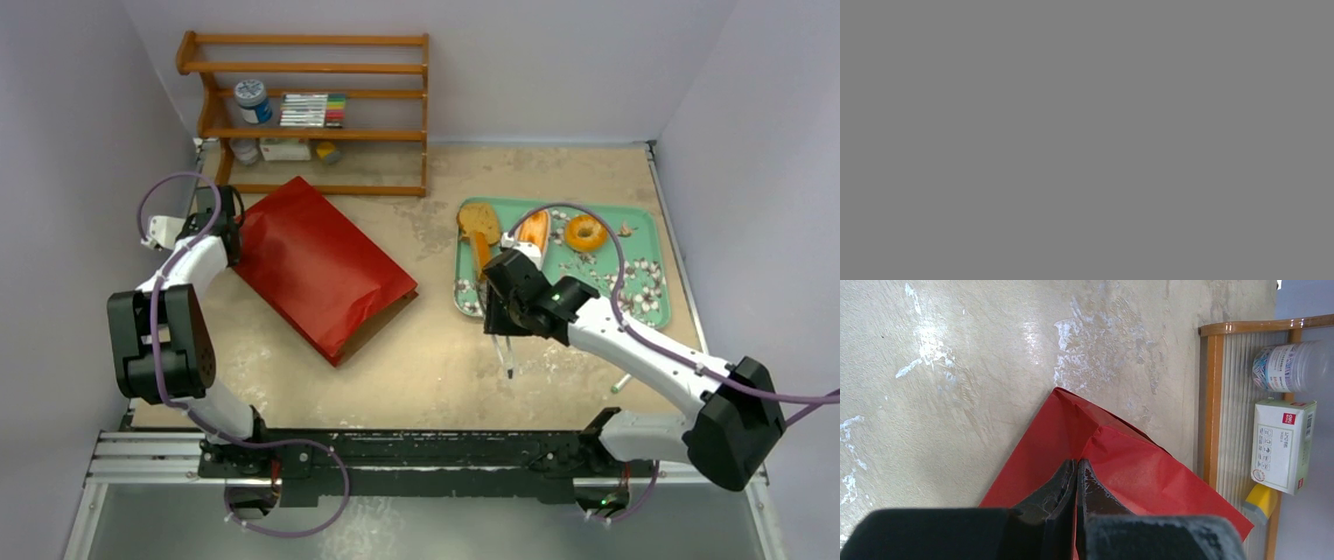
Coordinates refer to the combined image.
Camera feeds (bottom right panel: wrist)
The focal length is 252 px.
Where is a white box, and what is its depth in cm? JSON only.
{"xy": [1283, 446], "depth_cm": 30.5}
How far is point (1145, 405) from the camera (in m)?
0.263
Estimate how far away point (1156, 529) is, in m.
0.031
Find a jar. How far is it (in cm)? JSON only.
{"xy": [1288, 367], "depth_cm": 27.5}
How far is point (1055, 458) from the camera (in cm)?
17.8
